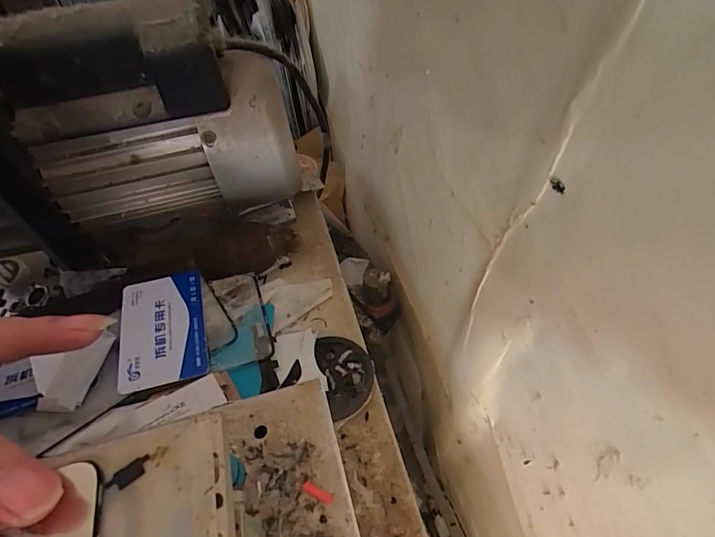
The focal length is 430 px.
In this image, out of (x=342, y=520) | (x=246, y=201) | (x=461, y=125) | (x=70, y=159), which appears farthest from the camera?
(x=246, y=201)

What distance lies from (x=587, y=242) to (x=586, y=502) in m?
0.12

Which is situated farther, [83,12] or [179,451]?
[83,12]

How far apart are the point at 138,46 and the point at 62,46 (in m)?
0.05

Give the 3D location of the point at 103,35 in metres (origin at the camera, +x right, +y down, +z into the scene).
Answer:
(-0.145, -0.132, 0.247)

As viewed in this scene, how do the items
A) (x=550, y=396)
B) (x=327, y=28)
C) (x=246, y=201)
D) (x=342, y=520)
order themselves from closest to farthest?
(x=342, y=520) → (x=550, y=396) → (x=246, y=201) → (x=327, y=28)

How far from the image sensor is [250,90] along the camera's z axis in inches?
10.77

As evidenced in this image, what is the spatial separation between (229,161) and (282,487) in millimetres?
205

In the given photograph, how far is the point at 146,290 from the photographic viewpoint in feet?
1.01

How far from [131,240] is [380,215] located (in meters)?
0.23

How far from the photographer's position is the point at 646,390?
5.17 inches

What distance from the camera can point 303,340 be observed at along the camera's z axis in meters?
0.29

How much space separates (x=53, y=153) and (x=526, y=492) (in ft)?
1.14

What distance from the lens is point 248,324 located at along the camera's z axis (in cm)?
29.7

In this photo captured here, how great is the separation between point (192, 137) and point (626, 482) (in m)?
0.29

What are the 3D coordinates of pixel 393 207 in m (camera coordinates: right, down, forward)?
(0.032, -0.054, 0.390)

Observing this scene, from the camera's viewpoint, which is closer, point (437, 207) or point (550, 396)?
point (550, 396)

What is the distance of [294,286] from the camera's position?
336 mm

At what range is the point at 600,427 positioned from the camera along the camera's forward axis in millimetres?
159

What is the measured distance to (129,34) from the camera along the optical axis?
24.3 cm

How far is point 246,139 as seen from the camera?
0.926ft

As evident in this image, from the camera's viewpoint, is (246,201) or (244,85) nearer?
(244,85)

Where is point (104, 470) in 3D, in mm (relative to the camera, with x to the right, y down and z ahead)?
(-76, 60, 130)
